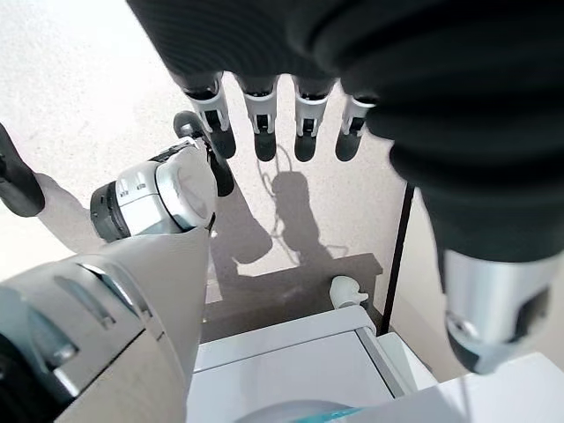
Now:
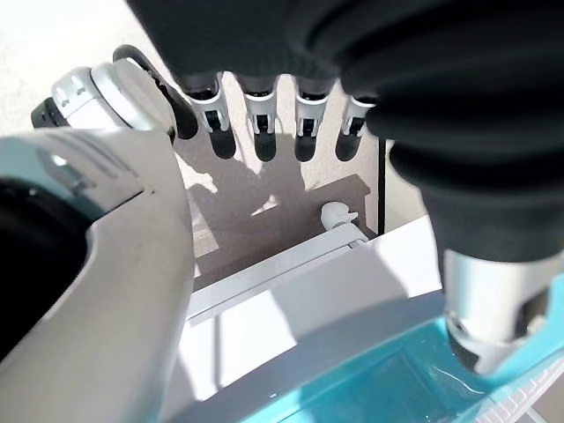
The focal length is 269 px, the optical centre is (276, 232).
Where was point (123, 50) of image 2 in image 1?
[183, 116]
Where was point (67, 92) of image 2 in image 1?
[129, 185]
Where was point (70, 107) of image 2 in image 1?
[126, 198]
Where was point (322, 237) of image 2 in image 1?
[329, 315]
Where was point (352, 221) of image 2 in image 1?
[362, 303]
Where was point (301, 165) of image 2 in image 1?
[320, 236]
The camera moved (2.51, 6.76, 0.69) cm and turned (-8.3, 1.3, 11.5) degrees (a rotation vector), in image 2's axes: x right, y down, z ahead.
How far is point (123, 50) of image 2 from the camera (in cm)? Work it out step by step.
In image 1: (183, 116)
Lens distortion: small
Corrected for the turn = (183, 116) rotated by (8.3, -1.3, -11.5) degrees = (142, 89)
Parallax in y = 89 - 50 = 39 px
Pixels from centre = 89 - 232 = -143 px
Depth = (focal length * move down - pixels from centre * move ahead) / parallax = (269 * 6.76 - (-143) * 0.69) / 39 = (1818.44 - (-98.67)) / 39 = 1917.11 / 39 = 49.2 cm
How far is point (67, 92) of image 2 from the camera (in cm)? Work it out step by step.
In image 1: (129, 185)
Lens distortion: small
Corrected for the turn = (129, 185) rotated by (8.3, -1.3, -11.5) degrees = (106, 176)
Parallax in y = 176 - 92 = 84 px
Pixels from centre = 176 - 232 = -56 px
Depth = (focal length * move down - pixels from centre * move ahead) / parallax = (269 * 6.76 - (-56) * 0.69) / 84 = (1818.44 - (-38.64)) / 84 = 1857.08 / 84 = 22.1 cm
